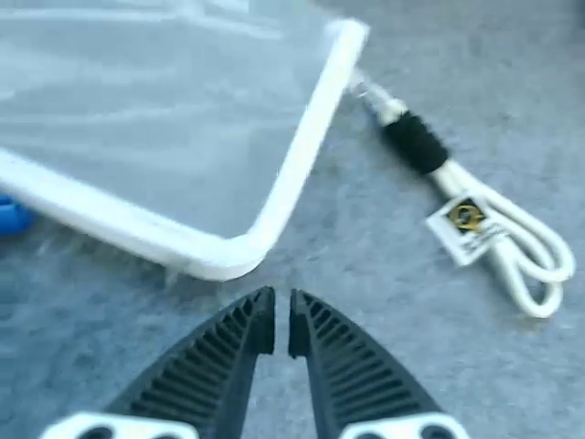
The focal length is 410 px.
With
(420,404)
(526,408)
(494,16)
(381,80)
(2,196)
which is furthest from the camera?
(494,16)

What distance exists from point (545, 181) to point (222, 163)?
17.1 cm

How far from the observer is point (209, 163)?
17.8cm

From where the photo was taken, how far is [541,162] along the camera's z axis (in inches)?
8.92

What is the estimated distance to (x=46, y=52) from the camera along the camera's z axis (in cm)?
17.7

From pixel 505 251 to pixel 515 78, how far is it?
11.8 cm

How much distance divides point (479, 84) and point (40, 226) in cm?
22.9

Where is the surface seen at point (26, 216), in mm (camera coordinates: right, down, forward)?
(-99, -1, 149)

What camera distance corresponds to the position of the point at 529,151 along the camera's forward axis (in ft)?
0.746

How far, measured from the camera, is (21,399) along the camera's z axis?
13.4cm

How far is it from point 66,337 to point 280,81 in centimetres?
14.2

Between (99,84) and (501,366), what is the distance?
0.693 ft

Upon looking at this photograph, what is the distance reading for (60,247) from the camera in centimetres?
15.2

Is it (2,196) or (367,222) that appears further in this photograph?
(367,222)

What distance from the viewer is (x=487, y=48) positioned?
249 millimetres

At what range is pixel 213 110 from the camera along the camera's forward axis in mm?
187

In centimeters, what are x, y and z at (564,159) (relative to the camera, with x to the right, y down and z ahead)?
(14.6, -3.4, 23.2)

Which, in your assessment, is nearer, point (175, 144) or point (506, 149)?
point (175, 144)

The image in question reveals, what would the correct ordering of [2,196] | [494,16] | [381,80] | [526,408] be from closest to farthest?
[2,196] → [526,408] → [381,80] → [494,16]

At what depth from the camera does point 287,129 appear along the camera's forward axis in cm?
19.4

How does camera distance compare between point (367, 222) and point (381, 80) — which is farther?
point (381, 80)

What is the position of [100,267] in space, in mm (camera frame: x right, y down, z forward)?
(-75, 18, 153)

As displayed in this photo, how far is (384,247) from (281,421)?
83 mm
